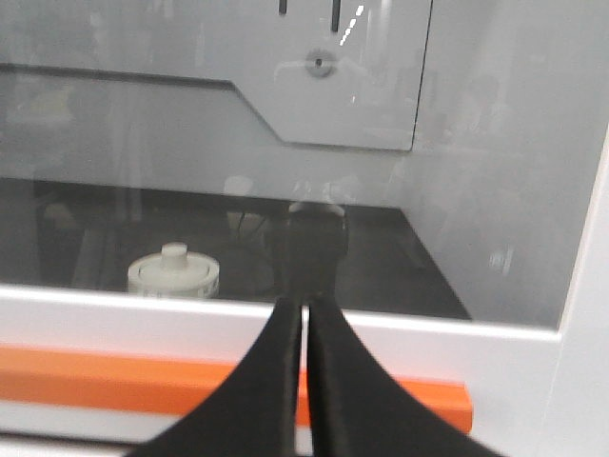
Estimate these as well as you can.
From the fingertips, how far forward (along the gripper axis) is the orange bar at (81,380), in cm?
12.2 cm

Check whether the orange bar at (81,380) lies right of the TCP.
no

